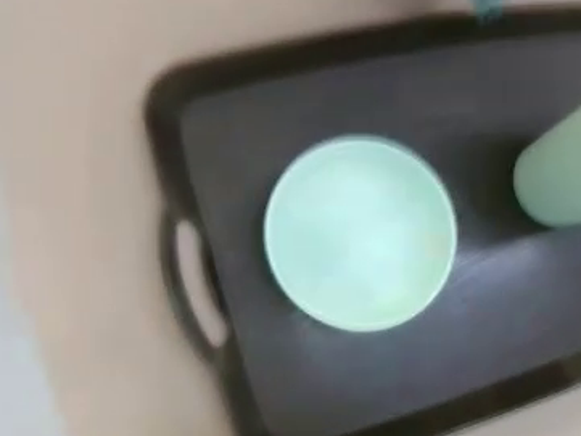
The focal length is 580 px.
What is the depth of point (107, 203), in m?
0.364
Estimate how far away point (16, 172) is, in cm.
35.0
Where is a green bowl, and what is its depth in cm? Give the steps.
Pixel: (361, 218)
Endpoints: (292, 165), (428, 302)
Size in the image = √((428 − 292)² + (302 − 165)²) = 193 px
Physical size ≈ 12.0 cm
Distance = focal length × physical size ÷ size in the image = 580 × 12.0 ÷ 193 = 36.1 cm
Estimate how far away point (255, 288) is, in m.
0.380
